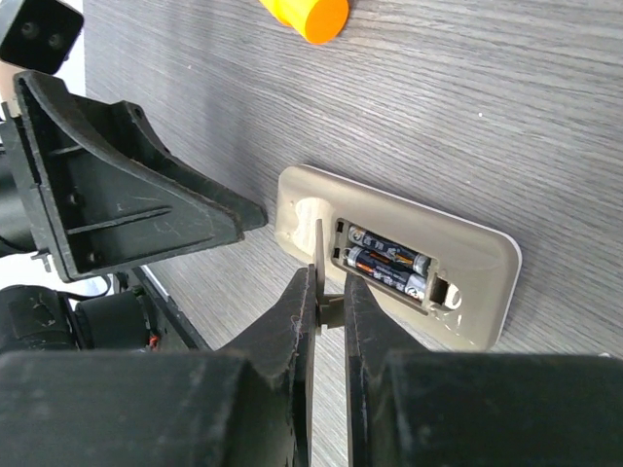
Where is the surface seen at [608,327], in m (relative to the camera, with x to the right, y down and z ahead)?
(0.098, 0.031, 0.132)

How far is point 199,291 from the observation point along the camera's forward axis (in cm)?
36.8

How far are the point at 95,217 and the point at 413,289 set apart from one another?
16.3 cm

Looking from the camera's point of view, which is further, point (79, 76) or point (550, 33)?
point (79, 76)

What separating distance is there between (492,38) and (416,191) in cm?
6.6

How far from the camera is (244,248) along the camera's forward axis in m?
0.300

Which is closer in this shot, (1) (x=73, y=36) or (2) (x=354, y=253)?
(2) (x=354, y=253)

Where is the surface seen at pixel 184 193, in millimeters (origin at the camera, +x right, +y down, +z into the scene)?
(-63, -20, 215)

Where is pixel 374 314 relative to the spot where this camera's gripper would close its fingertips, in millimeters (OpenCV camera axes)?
(8, 2, -49)

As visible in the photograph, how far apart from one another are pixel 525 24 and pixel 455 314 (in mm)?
104

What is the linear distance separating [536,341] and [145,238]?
0.187 m

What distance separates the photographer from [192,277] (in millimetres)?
376

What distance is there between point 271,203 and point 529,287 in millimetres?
163

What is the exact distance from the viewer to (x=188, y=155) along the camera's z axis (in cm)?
34.6

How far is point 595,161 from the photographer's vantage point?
0.420 feet

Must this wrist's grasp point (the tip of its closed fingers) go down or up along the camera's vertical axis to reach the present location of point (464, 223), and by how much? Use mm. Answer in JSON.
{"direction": "up", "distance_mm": 21}

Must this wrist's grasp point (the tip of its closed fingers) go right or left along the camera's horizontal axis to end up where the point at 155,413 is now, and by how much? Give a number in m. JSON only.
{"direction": "left", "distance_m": 0.019}

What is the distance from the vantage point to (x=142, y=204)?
0.218 m

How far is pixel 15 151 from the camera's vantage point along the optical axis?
213 millimetres

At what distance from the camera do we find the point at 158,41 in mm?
355

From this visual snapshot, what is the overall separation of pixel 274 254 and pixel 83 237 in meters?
0.107

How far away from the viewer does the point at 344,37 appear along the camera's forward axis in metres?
0.201

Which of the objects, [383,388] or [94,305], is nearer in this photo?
[383,388]

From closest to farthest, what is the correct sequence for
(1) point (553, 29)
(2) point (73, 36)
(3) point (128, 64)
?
(1) point (553, 29) → (2) point (73, 36) → (3) point (128, 64)

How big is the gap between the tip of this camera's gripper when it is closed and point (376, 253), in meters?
0.039

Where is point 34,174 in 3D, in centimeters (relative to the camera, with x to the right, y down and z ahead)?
(-13.4, -2.9, 21.3)

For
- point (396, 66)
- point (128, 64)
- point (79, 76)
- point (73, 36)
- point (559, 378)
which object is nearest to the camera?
point (559, 378)
